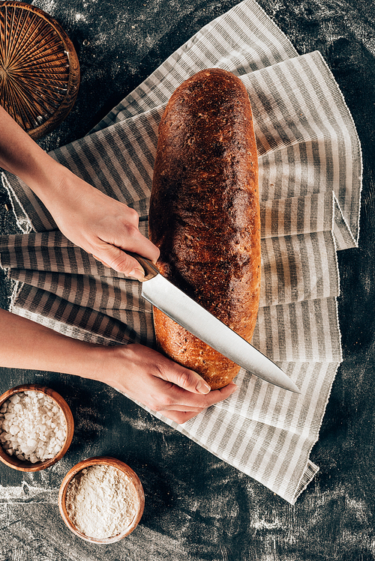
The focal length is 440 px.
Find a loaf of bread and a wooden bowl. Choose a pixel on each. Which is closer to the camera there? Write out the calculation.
Loaf of bread: at (208, 214), depth ≈ 47.4 cm
Wooden bowl: at (130, 481), depth ≈ 57.4 cm
Depths: 47.4 < 57.4
Closer to the camera: loaf of bread
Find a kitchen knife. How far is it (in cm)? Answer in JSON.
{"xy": [208, 326], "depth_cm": 44.7}
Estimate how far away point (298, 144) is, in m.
0.560
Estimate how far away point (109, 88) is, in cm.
60.3
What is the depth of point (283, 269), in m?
0.558
